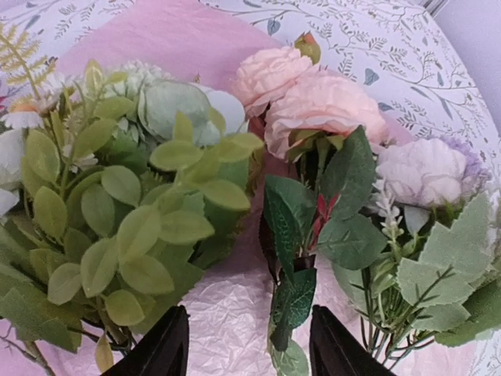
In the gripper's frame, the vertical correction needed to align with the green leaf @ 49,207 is 4.4cm up.
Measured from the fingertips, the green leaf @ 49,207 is 8.7cm away.
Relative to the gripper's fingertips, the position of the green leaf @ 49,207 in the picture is higher.
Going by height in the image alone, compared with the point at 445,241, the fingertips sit lower.
